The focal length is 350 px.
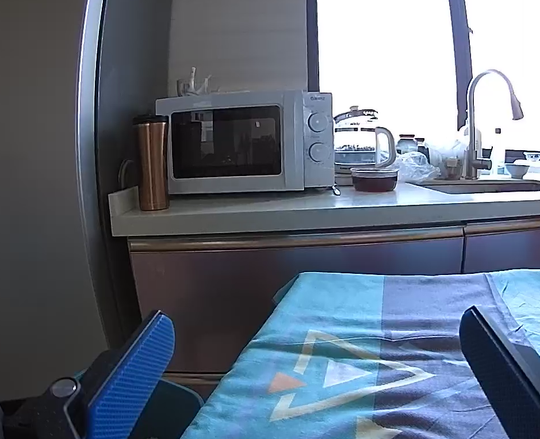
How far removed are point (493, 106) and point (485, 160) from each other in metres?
0.225

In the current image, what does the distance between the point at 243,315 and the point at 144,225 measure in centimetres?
27.3

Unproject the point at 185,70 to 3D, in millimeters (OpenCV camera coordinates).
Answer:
(-313, -522, 1164)

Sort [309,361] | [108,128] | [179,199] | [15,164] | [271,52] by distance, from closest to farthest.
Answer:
[309,361], [15,164], [108,128], [179,199], [271,52]

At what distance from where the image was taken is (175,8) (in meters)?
1.115

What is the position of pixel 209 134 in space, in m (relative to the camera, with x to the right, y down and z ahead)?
(-0.152, -0.207, 0.856)

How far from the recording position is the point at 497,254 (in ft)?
2.321

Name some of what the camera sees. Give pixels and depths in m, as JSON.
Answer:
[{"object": "tall grey fridge", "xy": [26, 126], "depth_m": 0.554}, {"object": "microwave", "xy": [245, 143], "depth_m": 0.849}, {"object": "blue bin", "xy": [164, 408], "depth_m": 0.367}, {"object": "kitchen counter", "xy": [400, 206], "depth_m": 0.688}]

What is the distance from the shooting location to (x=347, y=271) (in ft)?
2.324

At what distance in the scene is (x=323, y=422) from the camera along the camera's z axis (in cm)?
23.6

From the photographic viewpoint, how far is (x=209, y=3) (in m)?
1.118

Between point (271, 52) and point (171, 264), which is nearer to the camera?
point (171, 264)

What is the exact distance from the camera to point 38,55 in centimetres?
53.0

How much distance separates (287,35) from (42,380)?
129.8cm

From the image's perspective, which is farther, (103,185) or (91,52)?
(103,185)

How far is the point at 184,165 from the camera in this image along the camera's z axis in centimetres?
87.3

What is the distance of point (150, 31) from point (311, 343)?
99.1 cm

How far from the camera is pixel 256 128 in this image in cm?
83.6
